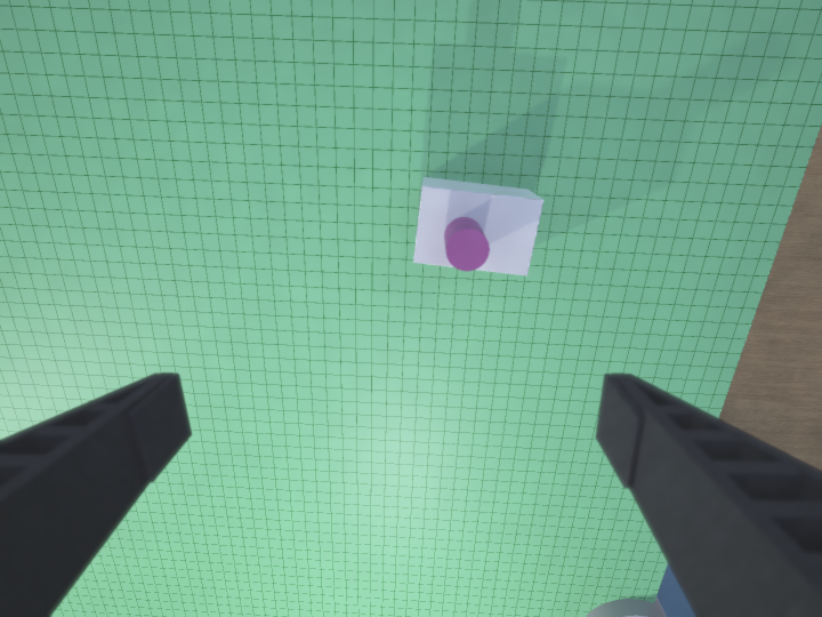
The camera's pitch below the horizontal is 68 deg.
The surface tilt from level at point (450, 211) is 1 deg.
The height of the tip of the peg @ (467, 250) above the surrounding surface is 0.03 m.
